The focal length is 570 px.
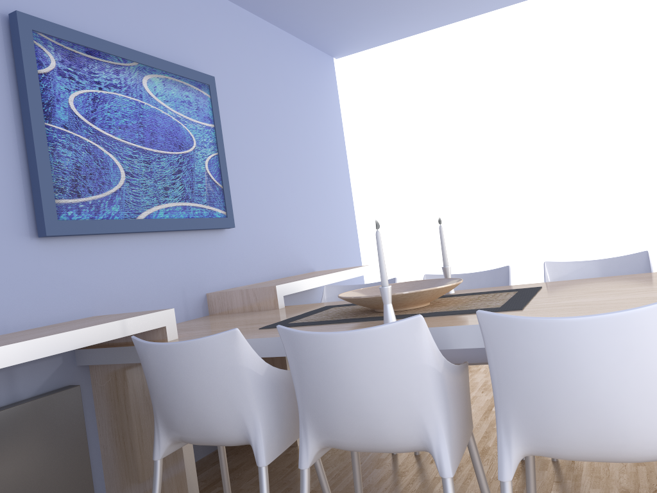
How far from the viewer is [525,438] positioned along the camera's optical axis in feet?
4.50

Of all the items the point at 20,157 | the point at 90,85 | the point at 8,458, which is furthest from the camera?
the point at 90,85

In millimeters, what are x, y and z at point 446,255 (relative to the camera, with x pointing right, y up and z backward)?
(526, -39, -2544)

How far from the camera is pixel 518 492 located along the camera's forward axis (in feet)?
6.93

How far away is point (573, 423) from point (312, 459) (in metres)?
0.74

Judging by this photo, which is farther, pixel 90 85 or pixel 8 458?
pixel 90 85

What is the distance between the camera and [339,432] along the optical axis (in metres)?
1.57

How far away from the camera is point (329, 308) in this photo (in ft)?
8.52

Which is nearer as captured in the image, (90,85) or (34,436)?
(34,436)

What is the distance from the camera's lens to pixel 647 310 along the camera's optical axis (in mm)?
1182

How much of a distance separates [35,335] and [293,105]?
2.91 metres

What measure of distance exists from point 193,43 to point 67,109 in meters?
1.16

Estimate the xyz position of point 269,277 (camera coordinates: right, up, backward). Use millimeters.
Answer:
(-391, -205, -3745)

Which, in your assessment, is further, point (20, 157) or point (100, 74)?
point (100, 74)

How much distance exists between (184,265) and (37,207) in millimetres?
905

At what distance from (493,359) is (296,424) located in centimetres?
80

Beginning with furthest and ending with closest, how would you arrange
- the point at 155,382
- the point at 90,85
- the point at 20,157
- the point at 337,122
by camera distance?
the point at 337,122
the point at 90,85
the point at 20,157
the point at 155,382

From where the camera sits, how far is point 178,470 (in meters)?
2.23

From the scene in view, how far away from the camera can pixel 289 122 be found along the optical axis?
14.0ft

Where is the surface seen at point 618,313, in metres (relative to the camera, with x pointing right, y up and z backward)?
(0.61, -0.14, -1.19)

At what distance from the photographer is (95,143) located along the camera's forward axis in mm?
2523

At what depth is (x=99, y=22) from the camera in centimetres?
272

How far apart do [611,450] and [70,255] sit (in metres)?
2.11
